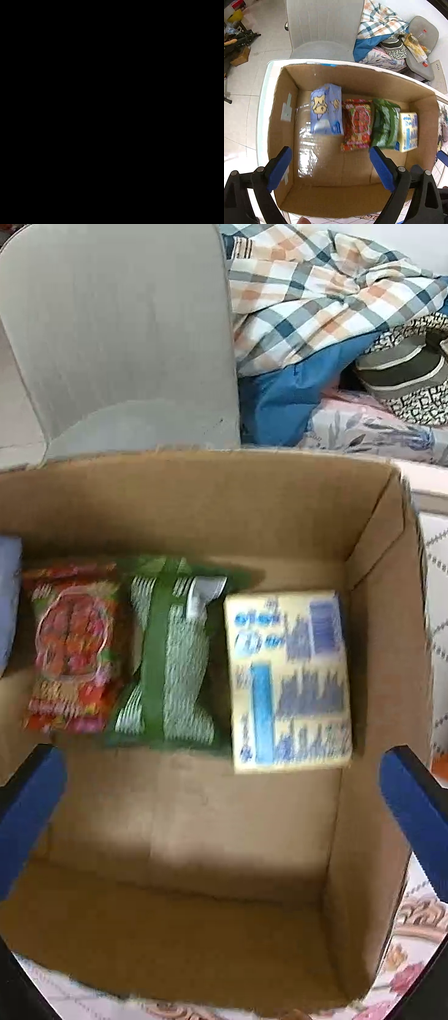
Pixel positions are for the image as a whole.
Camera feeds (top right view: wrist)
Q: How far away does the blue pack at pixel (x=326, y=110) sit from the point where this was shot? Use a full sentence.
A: The distance between the lens and the blue pack at pixel (x=326, y=110) is 197 mm.
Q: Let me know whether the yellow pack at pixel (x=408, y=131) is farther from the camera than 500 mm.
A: Nope.
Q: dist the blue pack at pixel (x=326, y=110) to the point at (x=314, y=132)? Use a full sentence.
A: From the blue pack at pixel (x=326, y=110) to the point at (x=314, y=132) it is 49 mm.
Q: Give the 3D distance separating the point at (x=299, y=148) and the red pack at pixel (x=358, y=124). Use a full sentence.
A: Between the point at (x=299, y=148) and the red pack at pixel (x=358, y=124), the distance is 142 mm.
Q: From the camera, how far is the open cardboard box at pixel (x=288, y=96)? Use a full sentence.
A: The distance from the camera to the open cardboard box at pixel (x=288, y=96) is 181 mm.
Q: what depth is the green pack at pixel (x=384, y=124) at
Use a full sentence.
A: The range from the camera to the green pack at pixel (x=384, y=124) is 211 mm.
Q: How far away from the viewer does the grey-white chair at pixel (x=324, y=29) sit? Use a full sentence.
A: The grey-white chair at pixel (x=324, y=29) is at a depth of 462 mm.
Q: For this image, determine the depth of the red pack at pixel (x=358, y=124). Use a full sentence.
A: In this image, the depth of the red pack at pixel (x=358, y=124) is roughly 217 mm.
